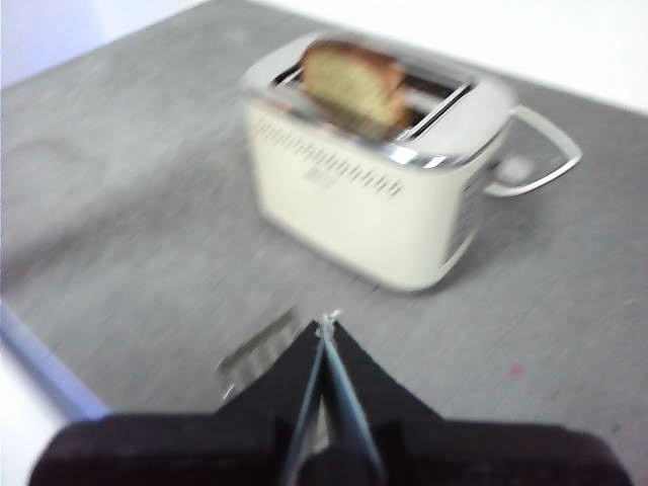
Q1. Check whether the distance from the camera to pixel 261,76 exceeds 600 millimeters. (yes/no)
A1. No.

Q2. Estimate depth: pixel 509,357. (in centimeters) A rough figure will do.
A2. 44 centimeters.

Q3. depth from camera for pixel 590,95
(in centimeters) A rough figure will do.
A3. 75 centimeters.

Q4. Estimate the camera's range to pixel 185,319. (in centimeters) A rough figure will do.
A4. 47 centimeters.

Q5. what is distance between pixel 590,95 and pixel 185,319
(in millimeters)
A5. 710 millimeters.

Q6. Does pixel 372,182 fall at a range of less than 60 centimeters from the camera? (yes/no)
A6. Yes.

